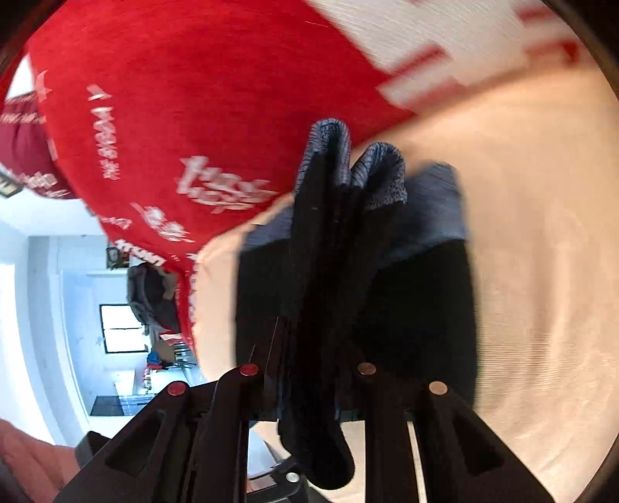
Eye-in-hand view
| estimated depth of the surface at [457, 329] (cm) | 13.0 |
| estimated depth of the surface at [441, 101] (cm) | 13.4 |
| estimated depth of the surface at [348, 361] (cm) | 7.7 |
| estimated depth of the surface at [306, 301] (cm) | 10.0 |
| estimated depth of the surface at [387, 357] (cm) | 16.9 |
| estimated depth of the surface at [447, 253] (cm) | 13.9 |
